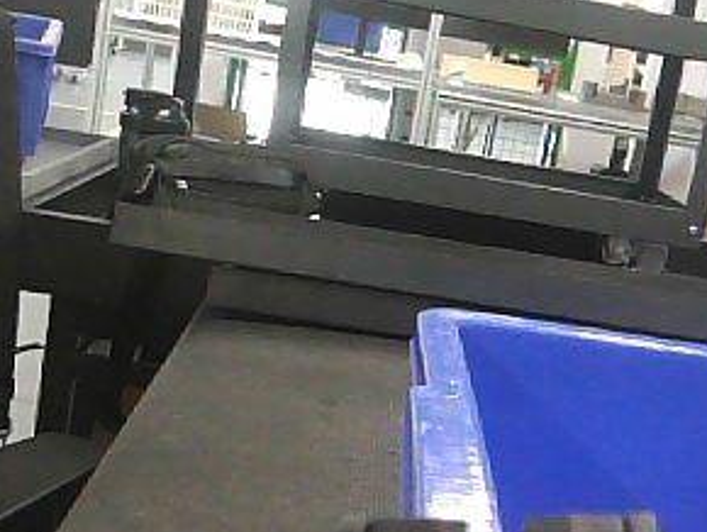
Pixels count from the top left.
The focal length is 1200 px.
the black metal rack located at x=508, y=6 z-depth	69 inches
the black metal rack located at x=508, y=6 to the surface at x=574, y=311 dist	32 inches
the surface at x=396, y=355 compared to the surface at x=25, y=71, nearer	the surface at x=396, y=355
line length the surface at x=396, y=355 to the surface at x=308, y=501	12 inches
